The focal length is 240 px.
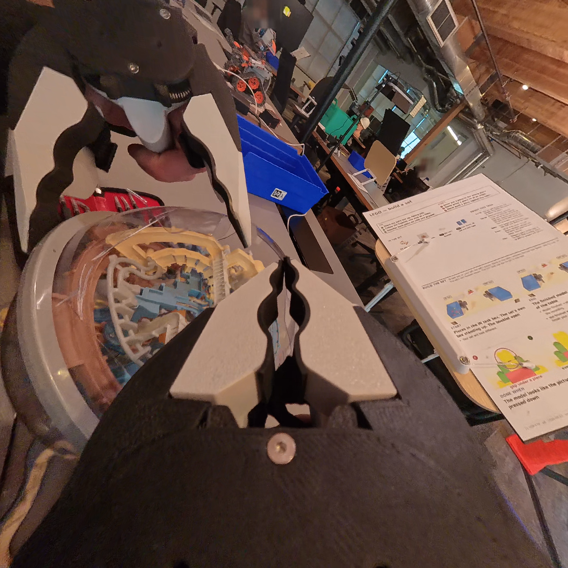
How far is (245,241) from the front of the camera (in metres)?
0.170

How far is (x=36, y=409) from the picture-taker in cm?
10.8

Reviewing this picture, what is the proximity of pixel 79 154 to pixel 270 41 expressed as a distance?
0.948m

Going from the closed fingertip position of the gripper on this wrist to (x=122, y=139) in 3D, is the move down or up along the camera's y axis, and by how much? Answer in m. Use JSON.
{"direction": "up", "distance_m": 0.272}

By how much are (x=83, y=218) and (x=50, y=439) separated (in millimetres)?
122

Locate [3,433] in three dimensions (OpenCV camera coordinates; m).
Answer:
(-0.217, 0.116, 0.184)

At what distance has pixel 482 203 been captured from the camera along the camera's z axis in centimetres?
48.4

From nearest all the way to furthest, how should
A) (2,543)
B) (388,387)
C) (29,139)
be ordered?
(388,387)
(29,139)
(2,543)

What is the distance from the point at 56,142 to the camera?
0.431 feet

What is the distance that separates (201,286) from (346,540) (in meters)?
0.157

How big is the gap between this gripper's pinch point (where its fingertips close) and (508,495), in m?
2.859

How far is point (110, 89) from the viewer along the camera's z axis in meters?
0.143

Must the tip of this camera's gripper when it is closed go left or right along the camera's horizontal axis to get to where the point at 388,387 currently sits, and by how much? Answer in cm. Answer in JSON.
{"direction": "right", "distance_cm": 2.8}

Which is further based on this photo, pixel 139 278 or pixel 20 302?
pixel 139 278

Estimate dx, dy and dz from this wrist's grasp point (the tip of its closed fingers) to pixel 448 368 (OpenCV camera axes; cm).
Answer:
(24.7, 14.2, 20.7)

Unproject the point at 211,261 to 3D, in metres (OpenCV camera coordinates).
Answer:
(-0.055, -0.017, 0.181)

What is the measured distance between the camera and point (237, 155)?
6.39 inches

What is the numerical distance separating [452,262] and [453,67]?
6966 millimetres

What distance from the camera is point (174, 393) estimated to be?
64 mm

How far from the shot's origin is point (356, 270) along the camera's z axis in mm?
2668

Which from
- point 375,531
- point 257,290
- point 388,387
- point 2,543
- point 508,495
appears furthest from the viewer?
point 508,495

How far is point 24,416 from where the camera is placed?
117mm

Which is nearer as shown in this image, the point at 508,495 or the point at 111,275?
the point at 111,275

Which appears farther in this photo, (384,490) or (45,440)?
(45,440)

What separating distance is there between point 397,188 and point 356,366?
4.756 m

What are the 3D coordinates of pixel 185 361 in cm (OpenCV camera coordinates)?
(-3.0, 2.4, 7.2)

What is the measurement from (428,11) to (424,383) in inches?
247.50
